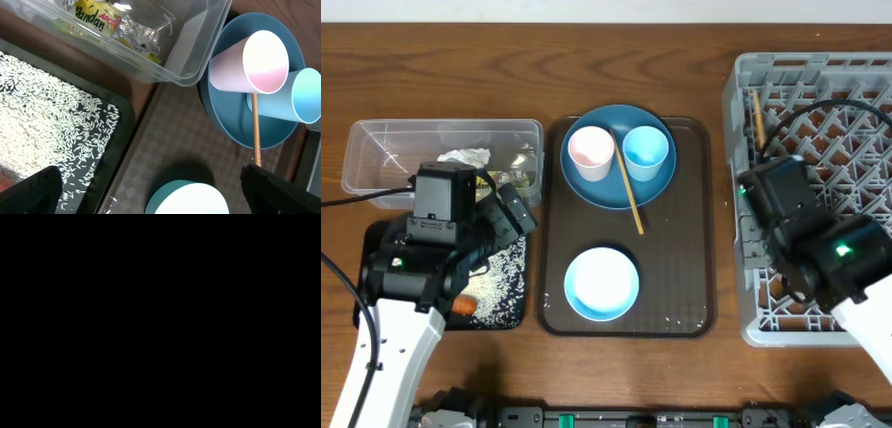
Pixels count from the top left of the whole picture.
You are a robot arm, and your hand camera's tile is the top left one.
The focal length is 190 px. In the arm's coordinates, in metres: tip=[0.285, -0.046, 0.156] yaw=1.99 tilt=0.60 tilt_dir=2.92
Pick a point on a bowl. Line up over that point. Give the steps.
Bowl: at (190, 199)
Going straight down, the gripper lands at: (100, 134)
Offset right in the picture ≈ 0.106 m
Offset up in the picture ≈ -0.081 m
Picture right, in the arm's axes = (cos(yaw), sin(yaw)) = (cos(1.99), sin(1.99)) = (-0.407, 0.913)
Picture up, in the arm's axes = (-sin(yaw), cos(yaw)) = (-0.913, -0.407)
Move = offset right × picture right + offset up × picture up = 0.106 × (-0.407, 0.913) + (-0.081) × (-0.913, -0.407) = (0.031, 0.130) m
New position = tip + move = (0.285, -0.046) + (0.031, 0.130) = (0.316, 0.084) m
Distance to move = √(0.031² + 0.130²) = 0.134 m
Lined up already (within 0.02 m)? 0.134 ≥ 0.02, so no
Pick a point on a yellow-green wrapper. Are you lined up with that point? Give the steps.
Yellow-green wrapper: at (98, 21)
Going straight down, the gripper lands at: (100, 134)
Offset right in the picture ≈ -0.008 m
Offset up in the picture ≈ 0.140 m
Picture right, in the arm's axes = (cos(yaw), sin(yaw)) = (cos(1.99), sin(1.99)) = (-0.407, 0.913)
Picture up, in the arm's axes = (-sin(yaw), cos(yaw)) = (-0.913, -0.407)
Move = offset right × picture right + offset up × picture up = -0.008 × (-0.407, 0.913) + 0.140 × (-0.913, -0.407) = (-0.125, -0.064) m
New position = tip + move = (0.285, -0.046) + (-0.125, -0.064) = (0.160, -0.110) m
Distance to move = √((-0.125)² + (-0.064)²) = 0.140 m
Lined up (within 0.02 m)? 0.140 ≥ 0.02, so no
